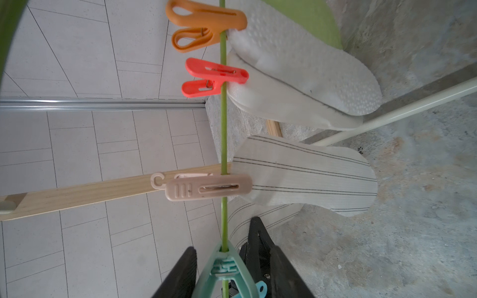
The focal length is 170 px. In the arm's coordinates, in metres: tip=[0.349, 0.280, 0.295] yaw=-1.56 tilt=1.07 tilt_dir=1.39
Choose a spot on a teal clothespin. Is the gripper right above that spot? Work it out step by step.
Teal clothespin: pixel (227, 265)
Where the gripper would land: (413, 168)
Error right in the picture ≈ -0.002 m
Error up in the picture ≈ -0.010 m
Picture right, in the arm's axes = (cos(yaw), sin(yaw)) = (cos(-1.56), sin(-1.56)) = (0.011, -1.000)
Picture up, in the arm's axes = (-sin(yaw), cos(yaw)) = (1.000, 0.011)
Move = error right × picture right + error up × picture up = -0.002 × (0.011, -1.000) + (-0.010) × (1.000, 0.011) = (-0.010, 0.002) m
New position = tip + move = (0.349, 0.280) + (-0.010, 0.002) = (0.339, 0.282) m
Length of the move = √((-0.010)² + 0.002²) = 0.010 m
Lined up (within 0.02 m)? 0.010 < 0.02, so yes
